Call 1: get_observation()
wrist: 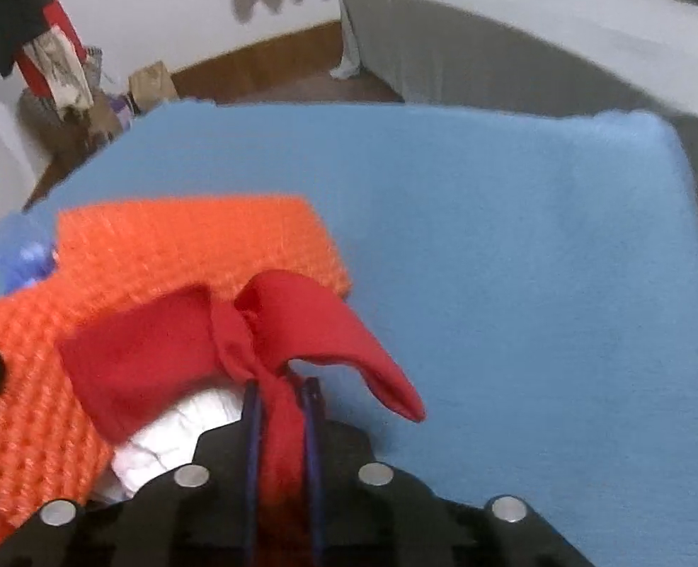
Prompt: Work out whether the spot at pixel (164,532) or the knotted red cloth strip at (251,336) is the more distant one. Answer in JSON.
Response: {"result": "knotted red cloth strip at (251,336)"}

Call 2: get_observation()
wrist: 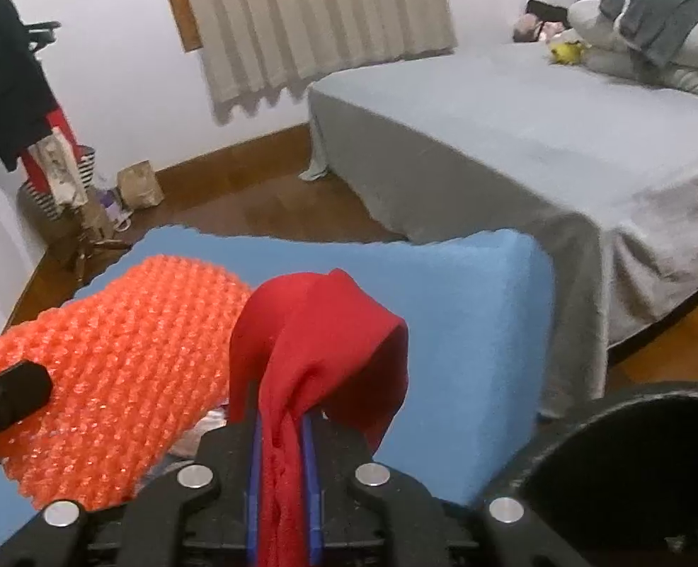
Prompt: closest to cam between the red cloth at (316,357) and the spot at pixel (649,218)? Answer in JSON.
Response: {"result": "red cloth at (316,357)"}

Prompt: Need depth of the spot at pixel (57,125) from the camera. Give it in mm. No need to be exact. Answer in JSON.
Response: {"result_mm": 1379}

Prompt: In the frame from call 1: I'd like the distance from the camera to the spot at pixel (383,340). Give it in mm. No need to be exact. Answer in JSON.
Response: {"result_mm": 195}

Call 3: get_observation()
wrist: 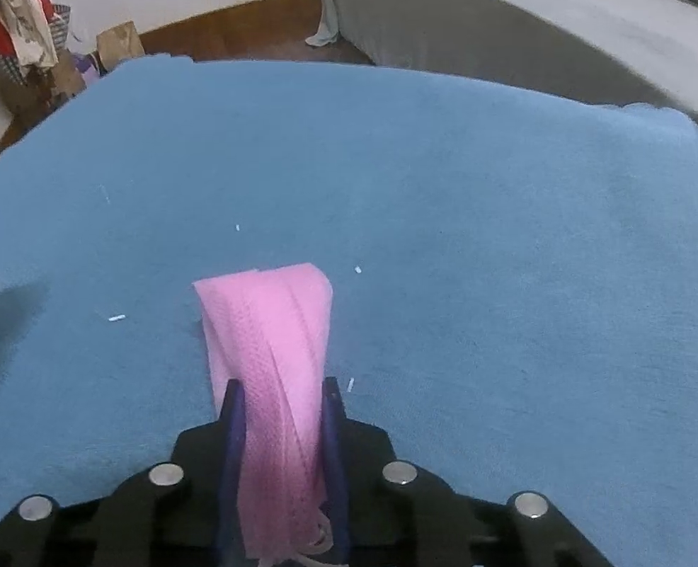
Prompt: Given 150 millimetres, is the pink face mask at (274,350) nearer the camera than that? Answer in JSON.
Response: {"result": true}

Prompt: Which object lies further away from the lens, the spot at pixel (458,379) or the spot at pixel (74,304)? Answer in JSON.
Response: {"result": "spot at pixel (74,304)"}

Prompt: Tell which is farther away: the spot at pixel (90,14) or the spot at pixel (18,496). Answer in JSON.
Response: {"result": "spot at pixel (90,14)"}

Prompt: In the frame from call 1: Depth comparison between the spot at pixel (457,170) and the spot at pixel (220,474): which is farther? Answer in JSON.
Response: {"result": "spot at pixel (457,170)"}

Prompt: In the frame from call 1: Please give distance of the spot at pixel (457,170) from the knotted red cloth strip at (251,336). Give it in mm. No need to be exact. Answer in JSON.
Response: {"result_mm": 201}

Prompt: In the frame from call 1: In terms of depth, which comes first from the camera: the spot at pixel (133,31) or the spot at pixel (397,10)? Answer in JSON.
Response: {"result": "spot at pixel (397,10)"}

